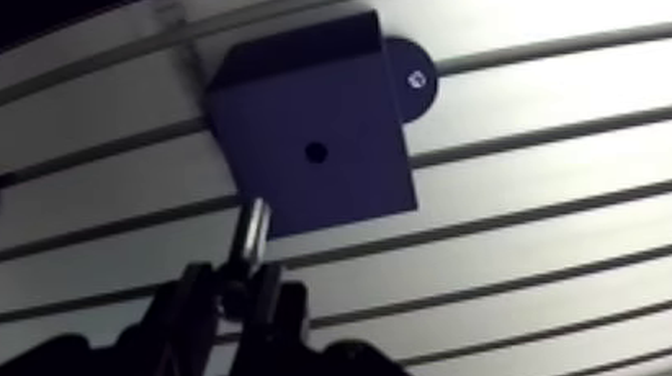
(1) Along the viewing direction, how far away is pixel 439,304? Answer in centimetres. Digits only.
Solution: 39.4
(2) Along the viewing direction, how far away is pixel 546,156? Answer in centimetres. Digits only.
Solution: 33.9
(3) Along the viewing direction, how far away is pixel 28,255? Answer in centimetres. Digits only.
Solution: 37.8
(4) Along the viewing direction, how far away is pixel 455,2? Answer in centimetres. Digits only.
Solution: 29.7
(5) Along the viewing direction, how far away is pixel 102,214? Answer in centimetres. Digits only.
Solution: 36.0
